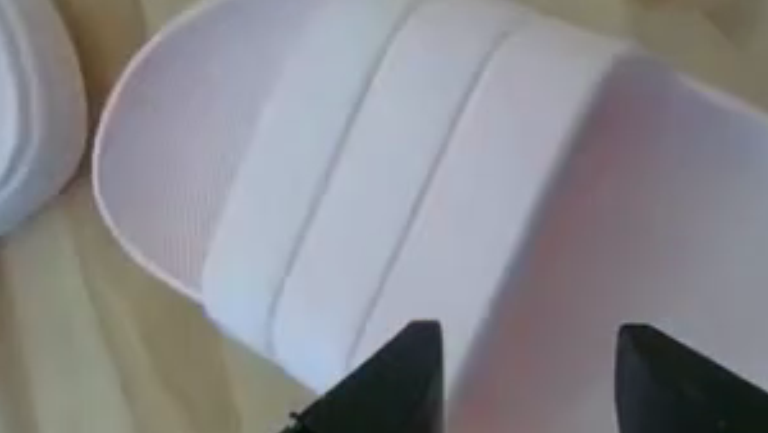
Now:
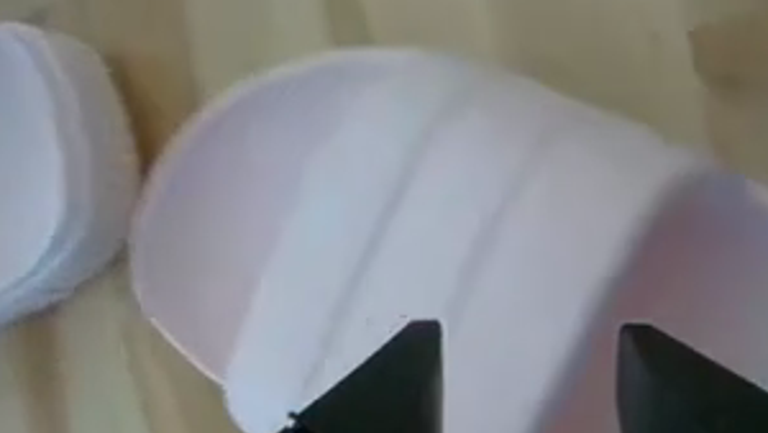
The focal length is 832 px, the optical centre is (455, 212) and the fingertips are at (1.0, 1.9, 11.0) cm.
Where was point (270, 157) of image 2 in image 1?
[227, 70]
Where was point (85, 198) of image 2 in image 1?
[36, 125]
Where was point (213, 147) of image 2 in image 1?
[171, 65]
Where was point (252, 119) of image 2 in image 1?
[209, 35]
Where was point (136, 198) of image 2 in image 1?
[94, 122]
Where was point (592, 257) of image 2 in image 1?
[544, 144]
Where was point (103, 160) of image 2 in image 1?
[51, 86]
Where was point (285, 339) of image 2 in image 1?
[257, 247]
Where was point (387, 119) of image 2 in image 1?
[344, 30]
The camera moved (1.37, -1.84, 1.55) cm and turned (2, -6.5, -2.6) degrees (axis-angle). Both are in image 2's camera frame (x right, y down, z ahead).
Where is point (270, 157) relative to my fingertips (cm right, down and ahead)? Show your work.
Match in image 1: (227, 70)
Lens distortion: small
With the camera's turn undone = (227, 70) rotated by (-2, 6.5, 2.6) degrees = (333, 95)
Shift in x = 333 - 270 = 63 px
Pixels from centre = 333 - 455 = -122 px
Depth = (focal length * move right - pixels from centre * move ahead) / shift = (832 * 1.37 - (-122) * 1.55) / 63 = (1139.84 - (-189.1)) / 63 = 1328.94 / 63 = 21.1 cm
Right of the camera = (x - centre x) * depth / focal length = (270 - 455) * 21.1 / 832 = -4.7 cm
Down from the camera = (y - centre y) * depth / focal length = (157 - 212) * 21.1 / 832 = -1.4 cm
Offset = (right, down, depth) - fingertips = (-4.7, -1.4, 21.1) - (1.0, 1.9, 11.0) = (-5.7, -3.3, 10.1) cm
Between the fingers? no
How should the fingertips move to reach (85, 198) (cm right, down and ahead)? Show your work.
Match in image 1: (36, 125)
Lens distortion: small
With the camera's turn undone = (36, 125) rotated by (-2, 6.5, 2.6) degrees = (153, 142)
Shift in x = 153 - 85 = 68 px
Pixels from centre = 153 - 455 = -302 px
Depth = (focal length * move right - pixels from centre * move ahead) / shift = (832 * 1.37 - (-302) * 1.55) / 68 = (1139.84 - (-468.1)) / 68 = 1607.94 / 68 = 23.6 cm
Right of the camera = (x - centre x) * depth / focal length = (85 - 455) * 23.6 / 832 = -10.5 cm
Down from the camera = (y - centre y) * depth / focal length = (198 - 212) * 23.6 / 832 = -0.4 cm
Offset = (right, down, depth) - fingertips = (-10.5, -0.4, 23.6) - (1.0, 1.9, 11.0) = (-11.5, -2.3, 12.6) cm
Between the fingers? no
